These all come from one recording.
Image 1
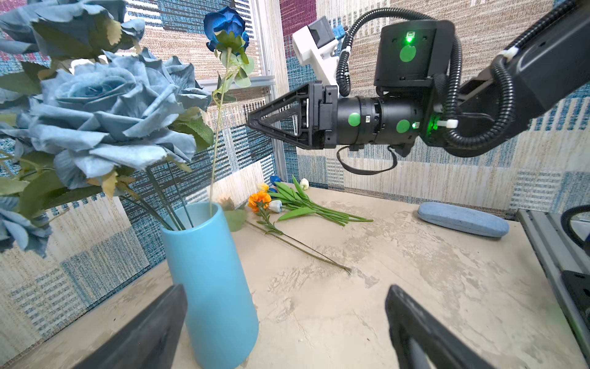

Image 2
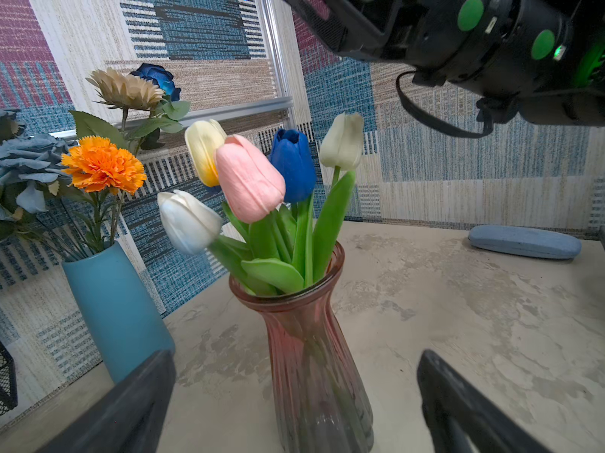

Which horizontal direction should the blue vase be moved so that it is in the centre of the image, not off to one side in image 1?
right
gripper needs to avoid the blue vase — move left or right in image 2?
right
